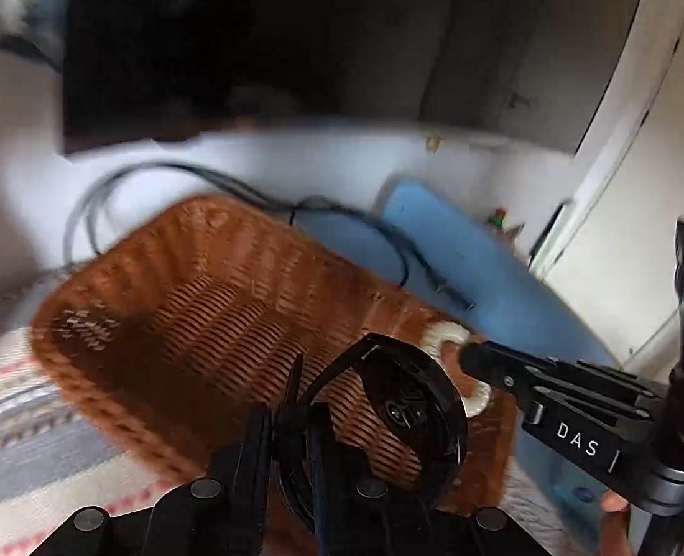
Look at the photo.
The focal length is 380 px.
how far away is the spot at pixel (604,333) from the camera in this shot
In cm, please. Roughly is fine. The depth is 201 cm.
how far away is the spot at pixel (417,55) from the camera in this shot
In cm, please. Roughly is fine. The depth is 24 cm.
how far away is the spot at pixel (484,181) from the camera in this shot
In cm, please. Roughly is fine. The depth is 72 cm.
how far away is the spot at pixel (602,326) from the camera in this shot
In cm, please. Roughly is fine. The depth is 201 cm.
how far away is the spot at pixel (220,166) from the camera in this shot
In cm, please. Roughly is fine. The depth is 33 cm.
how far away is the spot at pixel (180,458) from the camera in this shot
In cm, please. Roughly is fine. The depth is 15 cm.
